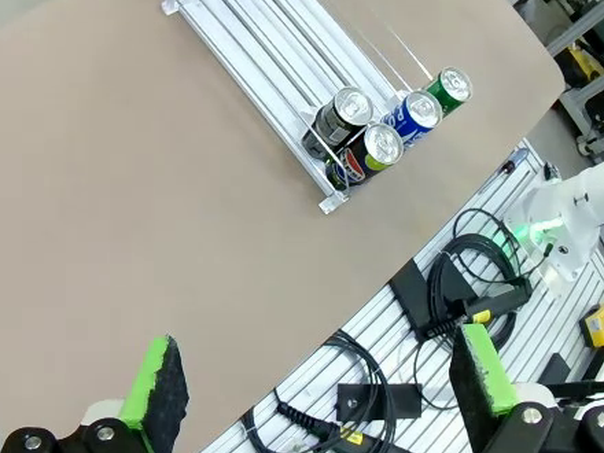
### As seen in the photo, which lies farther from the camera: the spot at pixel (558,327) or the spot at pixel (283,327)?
the spot at pixel (558,327)

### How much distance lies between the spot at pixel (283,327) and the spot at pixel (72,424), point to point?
about 276 mm

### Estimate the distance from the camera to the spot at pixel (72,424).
about 480 mm

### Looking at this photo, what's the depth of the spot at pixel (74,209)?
about 541 mm

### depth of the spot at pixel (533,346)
about 920 mm

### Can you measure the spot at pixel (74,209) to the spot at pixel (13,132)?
about 130 mm

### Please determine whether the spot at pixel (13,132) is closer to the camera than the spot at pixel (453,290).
yes

